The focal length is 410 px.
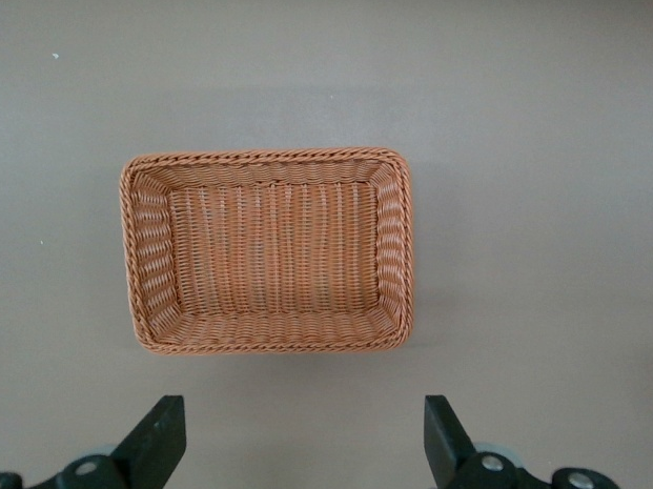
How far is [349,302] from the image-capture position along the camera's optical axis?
0.56 m

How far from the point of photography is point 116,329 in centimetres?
56.9

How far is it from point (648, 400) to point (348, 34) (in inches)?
25.86

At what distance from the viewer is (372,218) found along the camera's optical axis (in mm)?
545

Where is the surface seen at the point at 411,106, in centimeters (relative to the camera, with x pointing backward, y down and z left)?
(-53.0, -17.9, -11.1)

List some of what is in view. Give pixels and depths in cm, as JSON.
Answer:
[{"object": "brown basket", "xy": [140, 258], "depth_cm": 49.8}]

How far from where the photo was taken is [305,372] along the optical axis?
571 mm

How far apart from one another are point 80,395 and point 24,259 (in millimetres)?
207

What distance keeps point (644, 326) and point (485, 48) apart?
440 millimetres

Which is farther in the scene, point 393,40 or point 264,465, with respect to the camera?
point 264,465

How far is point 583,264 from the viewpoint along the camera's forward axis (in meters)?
0.55

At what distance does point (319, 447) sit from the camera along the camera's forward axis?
0.58 metres

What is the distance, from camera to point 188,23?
522mm

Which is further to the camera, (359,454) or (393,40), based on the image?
(359,454)

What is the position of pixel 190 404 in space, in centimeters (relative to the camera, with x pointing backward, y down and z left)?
(-57.8, 22.8, 19.3)

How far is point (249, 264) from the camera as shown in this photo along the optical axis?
21.76 inches

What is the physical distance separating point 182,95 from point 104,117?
0.352 ft
